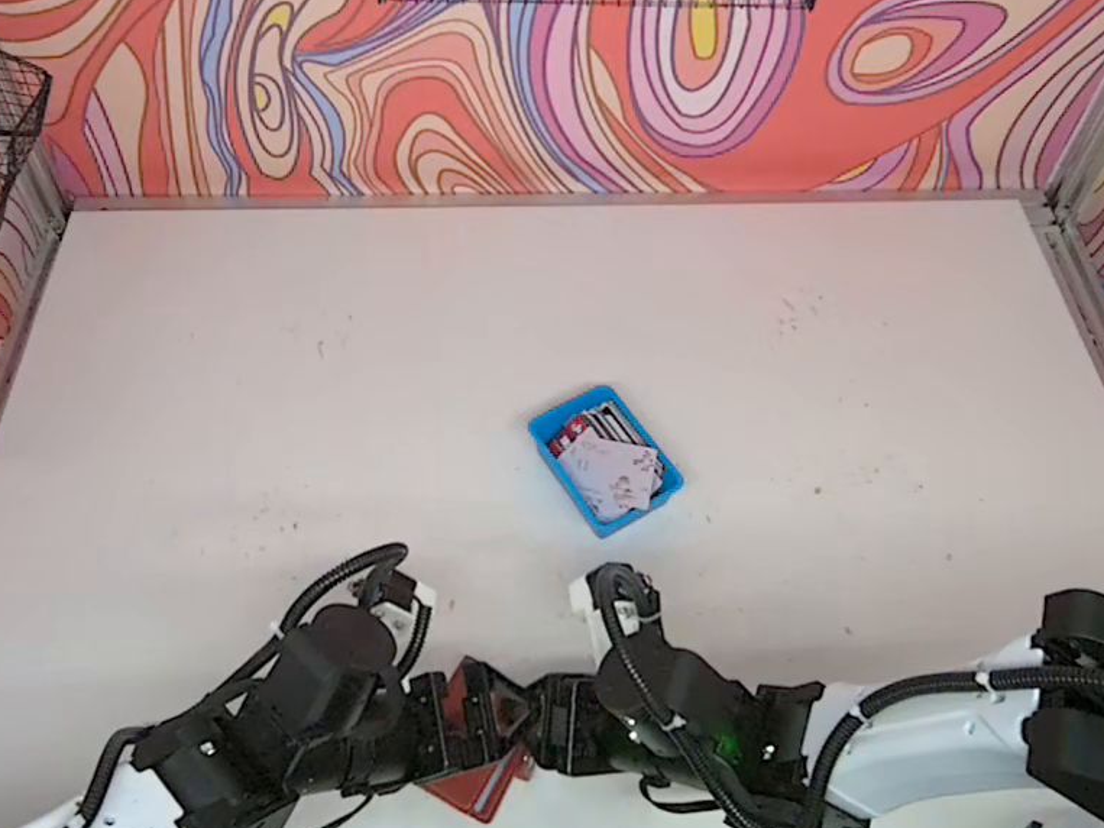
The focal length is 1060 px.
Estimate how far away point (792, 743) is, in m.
0.64
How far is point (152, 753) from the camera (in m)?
0.60
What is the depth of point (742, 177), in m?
1.27
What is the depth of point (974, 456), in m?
1.03
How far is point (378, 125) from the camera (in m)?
1.21
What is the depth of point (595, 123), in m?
1.22
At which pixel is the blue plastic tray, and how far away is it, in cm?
(544, 430), 100.7 cm
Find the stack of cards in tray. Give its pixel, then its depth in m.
(602, 430), 0.992 m
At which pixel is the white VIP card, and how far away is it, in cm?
(620, 478), 95.5 cm
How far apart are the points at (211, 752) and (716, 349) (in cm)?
65.9
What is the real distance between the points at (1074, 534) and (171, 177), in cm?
102.4
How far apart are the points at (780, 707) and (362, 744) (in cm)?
27.1
